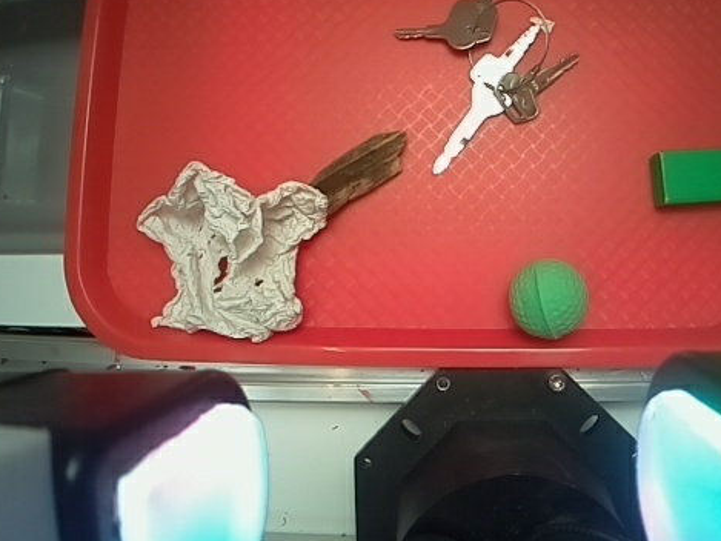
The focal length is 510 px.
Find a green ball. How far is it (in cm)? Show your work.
Position in the image: (551, 300)
Edges: (548, 260), (548, 340)
Size in the image = 340 - 260 = 80 px
True size ≈ 4.1 cm
Distance from the camera = focal length × true size / size in the image = 510 × 4.1 / 80 = 26.1 cm
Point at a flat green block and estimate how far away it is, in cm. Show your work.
Position in the image: (711, 174)
Edges: (709, 149), (712, 202)
Size in the image = √((712 - 709)² + (202 - 149)²) = 53 px
True size ≈ 3.0 cm
Distance from the camera = focal length × true size / size in the image = 510 × 3.0 / 53 = 28.9 cm
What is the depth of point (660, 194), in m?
0.280
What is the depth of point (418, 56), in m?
0.296
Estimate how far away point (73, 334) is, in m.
0.300
